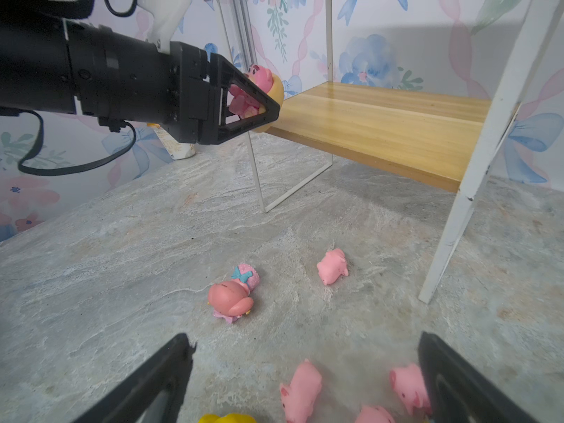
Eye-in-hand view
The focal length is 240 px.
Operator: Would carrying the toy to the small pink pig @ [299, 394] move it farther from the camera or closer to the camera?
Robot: closer
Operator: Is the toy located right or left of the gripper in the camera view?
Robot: right
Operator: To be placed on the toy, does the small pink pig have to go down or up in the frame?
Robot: up
